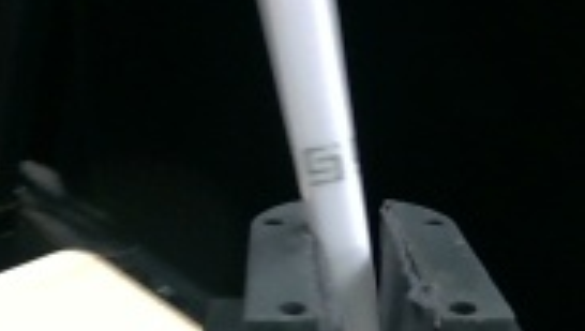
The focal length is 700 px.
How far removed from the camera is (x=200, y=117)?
1.314m

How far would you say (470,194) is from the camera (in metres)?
1.116

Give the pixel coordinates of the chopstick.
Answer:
[310,69]

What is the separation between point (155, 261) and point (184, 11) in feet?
1.688

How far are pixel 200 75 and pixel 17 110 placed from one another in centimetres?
45.0

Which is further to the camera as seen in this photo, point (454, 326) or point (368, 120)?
point (368, 120)

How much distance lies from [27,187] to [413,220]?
1.653 metres

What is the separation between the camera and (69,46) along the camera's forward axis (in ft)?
4.675

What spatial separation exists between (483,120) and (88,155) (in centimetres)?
82.4

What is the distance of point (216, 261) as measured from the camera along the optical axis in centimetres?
137.2

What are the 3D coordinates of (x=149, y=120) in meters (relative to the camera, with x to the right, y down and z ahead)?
(-0.280, -0.086, 1.376)

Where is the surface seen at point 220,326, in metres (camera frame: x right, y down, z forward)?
(-0.009, 0.019, 0.082)

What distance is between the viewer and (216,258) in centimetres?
136.8

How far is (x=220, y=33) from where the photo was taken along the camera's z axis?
1256 mm

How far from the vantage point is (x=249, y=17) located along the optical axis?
4.017 ft

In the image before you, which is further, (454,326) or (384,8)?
(384,8)

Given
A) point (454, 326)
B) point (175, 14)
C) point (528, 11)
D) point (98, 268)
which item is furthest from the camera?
point (175, 14)

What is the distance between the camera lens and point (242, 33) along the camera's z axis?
1.237 metres
